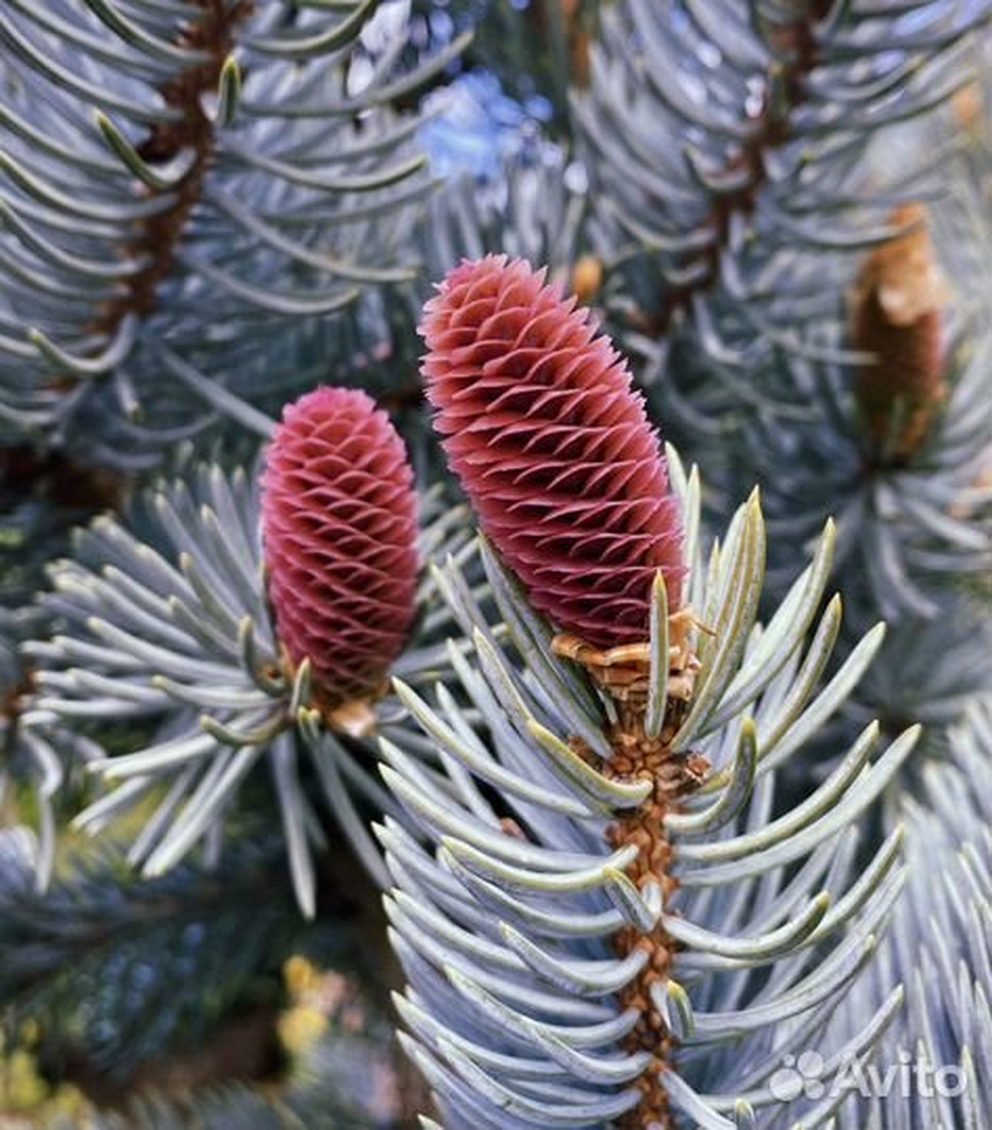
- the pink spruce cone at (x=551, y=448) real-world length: 4.0 cm
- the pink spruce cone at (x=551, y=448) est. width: 1.9 cm
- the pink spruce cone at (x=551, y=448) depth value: 18.1 cm
